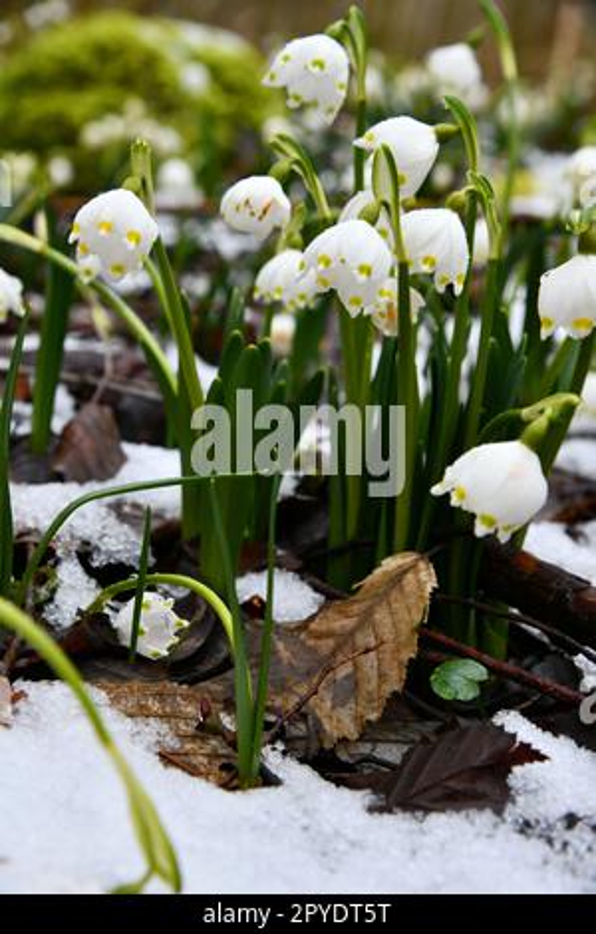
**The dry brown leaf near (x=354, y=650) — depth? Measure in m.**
0.553 m

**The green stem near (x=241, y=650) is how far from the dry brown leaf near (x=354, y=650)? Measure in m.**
0.061 m

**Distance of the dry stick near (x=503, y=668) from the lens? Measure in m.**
0.552 m

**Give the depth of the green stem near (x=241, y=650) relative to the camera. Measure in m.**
0.502 m

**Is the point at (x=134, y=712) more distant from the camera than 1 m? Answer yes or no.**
no

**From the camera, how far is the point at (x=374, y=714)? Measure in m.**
0.537 m

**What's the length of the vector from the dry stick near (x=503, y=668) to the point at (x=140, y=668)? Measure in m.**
0.111 m

